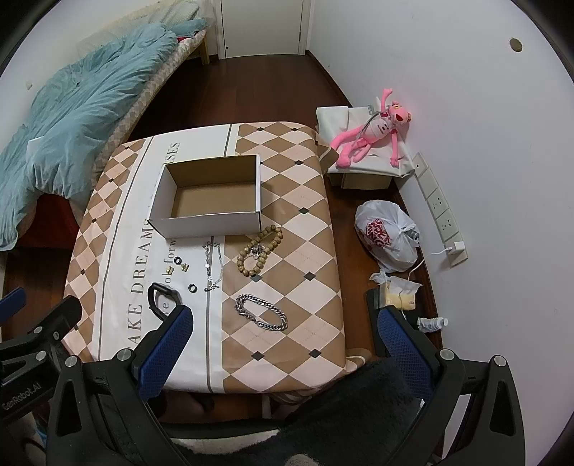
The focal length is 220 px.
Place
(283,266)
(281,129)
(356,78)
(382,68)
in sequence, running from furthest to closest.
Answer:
(356,78)
(382,68)
(281,129)
(283,266)

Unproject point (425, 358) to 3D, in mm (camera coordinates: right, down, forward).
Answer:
(53, 43, 62)

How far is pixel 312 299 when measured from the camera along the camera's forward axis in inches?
12.98

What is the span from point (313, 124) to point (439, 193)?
2.860 feet

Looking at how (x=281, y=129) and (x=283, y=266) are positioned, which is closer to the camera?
(x=283, y=266)

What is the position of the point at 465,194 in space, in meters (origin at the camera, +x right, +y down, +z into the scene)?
(0.559, -0.154, 0.500)

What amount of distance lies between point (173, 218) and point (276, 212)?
0.176 metres

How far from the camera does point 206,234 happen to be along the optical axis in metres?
0.358

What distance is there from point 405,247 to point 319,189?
0.481 m

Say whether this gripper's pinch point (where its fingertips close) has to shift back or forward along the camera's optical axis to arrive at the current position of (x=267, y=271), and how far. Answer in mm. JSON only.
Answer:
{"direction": "forward", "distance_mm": 216}

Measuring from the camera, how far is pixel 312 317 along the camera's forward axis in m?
0.319

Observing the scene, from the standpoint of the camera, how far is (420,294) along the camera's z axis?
0.731m

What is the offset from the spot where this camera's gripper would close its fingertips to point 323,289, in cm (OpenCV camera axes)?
(5.9, 3.5, 20.7)

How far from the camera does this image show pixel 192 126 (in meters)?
1.152

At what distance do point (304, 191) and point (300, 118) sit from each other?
1.055 metres

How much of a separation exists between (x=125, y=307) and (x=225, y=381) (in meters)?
0.215

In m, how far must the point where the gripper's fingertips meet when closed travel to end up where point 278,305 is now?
0.203

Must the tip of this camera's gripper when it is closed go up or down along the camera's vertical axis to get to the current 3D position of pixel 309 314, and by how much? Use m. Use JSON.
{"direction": "down", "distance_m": 0.070}

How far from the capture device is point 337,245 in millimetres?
858

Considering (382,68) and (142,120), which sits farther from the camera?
(142,120)

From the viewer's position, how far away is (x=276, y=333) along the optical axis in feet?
1.008

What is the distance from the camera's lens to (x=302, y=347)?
0.300m

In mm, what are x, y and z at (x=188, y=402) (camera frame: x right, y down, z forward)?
(-333, 552, 568)

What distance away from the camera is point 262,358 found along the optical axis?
0.291 m

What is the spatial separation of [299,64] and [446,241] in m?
2.055

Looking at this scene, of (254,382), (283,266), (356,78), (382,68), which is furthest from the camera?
(356,78)
